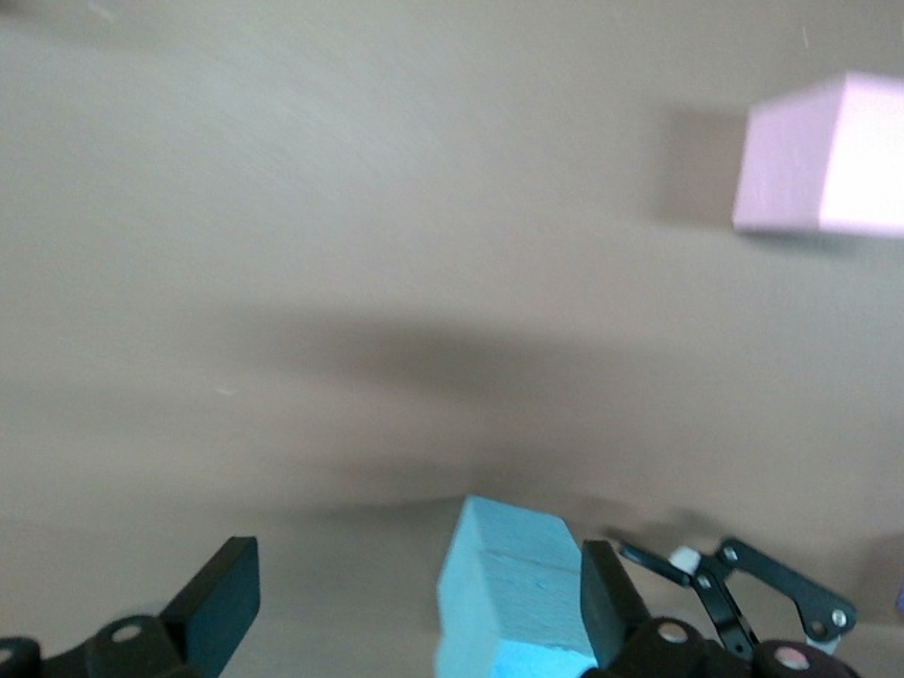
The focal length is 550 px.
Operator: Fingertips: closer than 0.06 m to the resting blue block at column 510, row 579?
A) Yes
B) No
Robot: B)
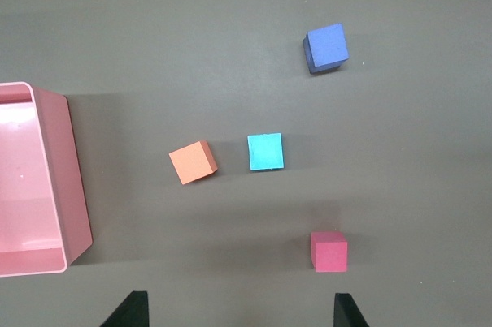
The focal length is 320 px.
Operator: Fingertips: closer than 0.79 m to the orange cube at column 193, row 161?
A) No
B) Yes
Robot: B)
